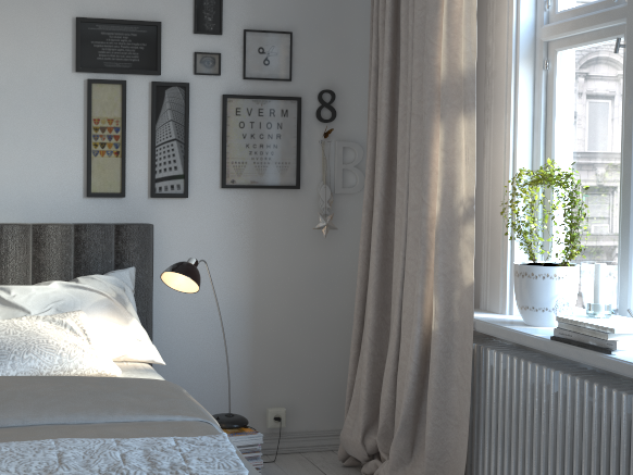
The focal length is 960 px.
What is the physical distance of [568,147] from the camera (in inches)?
138

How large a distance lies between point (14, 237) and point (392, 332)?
1562 mm

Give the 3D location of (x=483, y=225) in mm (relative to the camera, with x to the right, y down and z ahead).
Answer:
(634, -47, 3761)

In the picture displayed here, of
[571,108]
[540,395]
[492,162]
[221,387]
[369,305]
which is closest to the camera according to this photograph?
[540,395]

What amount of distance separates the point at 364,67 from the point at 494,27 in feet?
2.94

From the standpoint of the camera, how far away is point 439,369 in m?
3.60

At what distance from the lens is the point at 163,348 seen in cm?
421

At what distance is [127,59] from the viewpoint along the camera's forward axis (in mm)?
4073

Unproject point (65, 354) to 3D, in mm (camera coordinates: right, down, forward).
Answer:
(-867, 408, 3285)

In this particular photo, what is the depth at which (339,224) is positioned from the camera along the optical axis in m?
4.47

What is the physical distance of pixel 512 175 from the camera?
11.8 feet

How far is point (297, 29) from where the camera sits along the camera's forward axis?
4340 millimetres

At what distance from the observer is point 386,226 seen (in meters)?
4.02

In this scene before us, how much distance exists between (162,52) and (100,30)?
282 mm

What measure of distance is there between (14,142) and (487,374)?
2.11 m

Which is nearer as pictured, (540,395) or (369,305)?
(540,395)

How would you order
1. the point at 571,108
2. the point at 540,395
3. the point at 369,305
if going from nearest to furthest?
1. the point at 540,395
2. the point at 571,108
3. the point at 369,305

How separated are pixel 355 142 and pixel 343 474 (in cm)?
147

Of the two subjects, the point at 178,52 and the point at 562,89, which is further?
the point at 178,52

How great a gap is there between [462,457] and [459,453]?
29mm

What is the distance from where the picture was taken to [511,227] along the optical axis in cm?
362

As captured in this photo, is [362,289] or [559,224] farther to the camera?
[362,289]

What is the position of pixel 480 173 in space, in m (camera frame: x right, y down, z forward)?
(0.63, -0.25, 3.83)
